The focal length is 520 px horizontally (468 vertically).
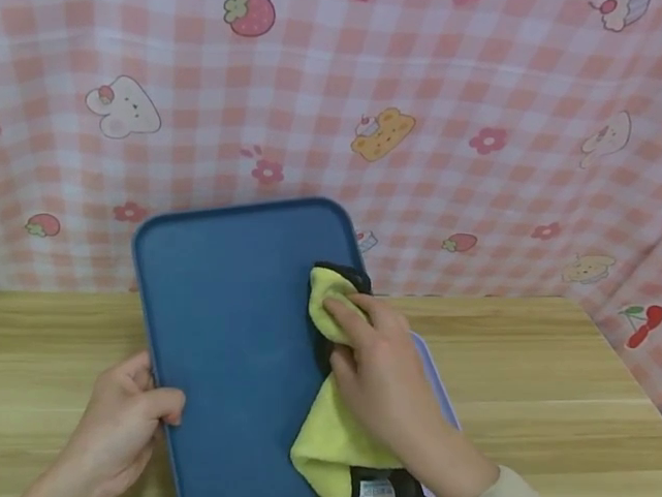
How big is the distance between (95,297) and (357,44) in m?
0.472

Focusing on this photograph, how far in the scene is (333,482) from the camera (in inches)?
17.61

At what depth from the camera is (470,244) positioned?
68.4 centimetres

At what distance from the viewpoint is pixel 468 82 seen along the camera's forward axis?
1.668 feet

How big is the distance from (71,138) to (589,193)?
0.595m

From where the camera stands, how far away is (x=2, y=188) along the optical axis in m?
0.473

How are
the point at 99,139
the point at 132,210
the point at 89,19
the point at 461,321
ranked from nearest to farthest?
the point at 89,19 < the point at 99,139 < the point at 132,210 < the point at 461,321

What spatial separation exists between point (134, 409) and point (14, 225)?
304 mm

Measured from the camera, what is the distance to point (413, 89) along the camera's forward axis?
50.0 centimetres

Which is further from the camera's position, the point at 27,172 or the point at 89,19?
the point at 27,172

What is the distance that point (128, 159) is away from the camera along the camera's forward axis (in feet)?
1.609

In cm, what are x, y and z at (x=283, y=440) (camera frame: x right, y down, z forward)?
(-4.3, 18.7, 46.4)

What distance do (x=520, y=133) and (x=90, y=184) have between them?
45.0cm

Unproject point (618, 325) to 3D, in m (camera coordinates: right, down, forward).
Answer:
(0.384, 0.114, 0.764)

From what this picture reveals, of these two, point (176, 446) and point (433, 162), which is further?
point (433, 162)

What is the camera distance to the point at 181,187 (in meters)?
0.531

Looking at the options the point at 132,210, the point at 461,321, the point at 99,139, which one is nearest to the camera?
the point at 99,139

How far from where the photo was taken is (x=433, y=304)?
77.5cm

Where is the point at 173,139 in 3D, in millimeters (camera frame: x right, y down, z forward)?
(-153, -118, 481)

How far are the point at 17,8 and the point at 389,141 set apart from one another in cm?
35.8

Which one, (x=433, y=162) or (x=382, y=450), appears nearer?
(x=382, y=450)

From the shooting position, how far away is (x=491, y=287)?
0.770 metres

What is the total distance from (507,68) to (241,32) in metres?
0.253
